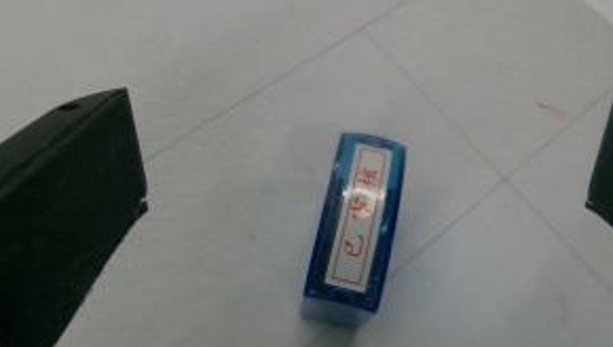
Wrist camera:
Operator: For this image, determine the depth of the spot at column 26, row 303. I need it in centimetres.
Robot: The spot at column 26, row 303 sits about 6.6 cm away.
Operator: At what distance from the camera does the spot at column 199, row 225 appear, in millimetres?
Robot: Depth: 173 mm.
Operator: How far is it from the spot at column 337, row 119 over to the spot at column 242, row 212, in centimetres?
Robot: 5.4 cm or so.
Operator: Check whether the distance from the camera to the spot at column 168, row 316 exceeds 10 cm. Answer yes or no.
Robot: yes
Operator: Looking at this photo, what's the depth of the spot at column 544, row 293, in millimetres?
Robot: 163 mm.
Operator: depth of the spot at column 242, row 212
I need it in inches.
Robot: Approximately 6.9 in.
